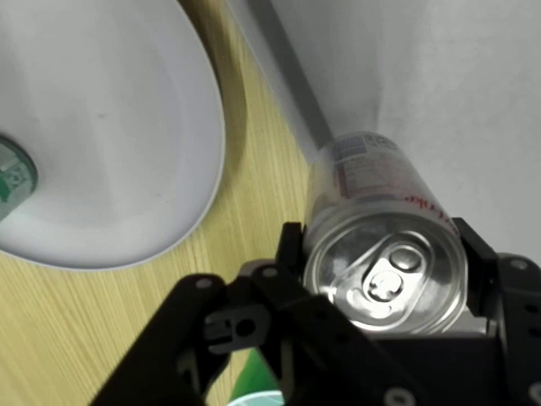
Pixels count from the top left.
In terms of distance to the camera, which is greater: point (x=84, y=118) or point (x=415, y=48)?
point (x=84, y=118)
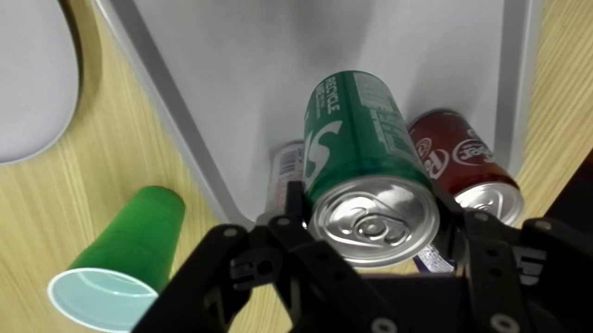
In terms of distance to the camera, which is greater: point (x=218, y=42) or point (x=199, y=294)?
point (x=218, y=42)
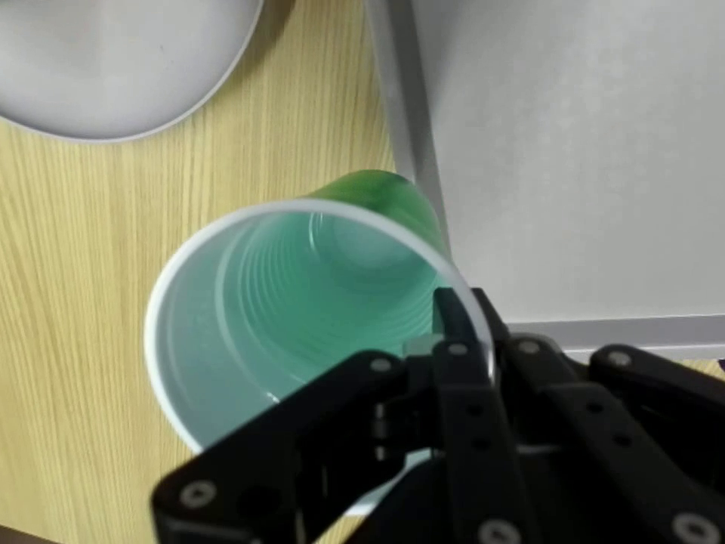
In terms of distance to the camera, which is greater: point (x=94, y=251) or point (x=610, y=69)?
point (x=94, y=251)
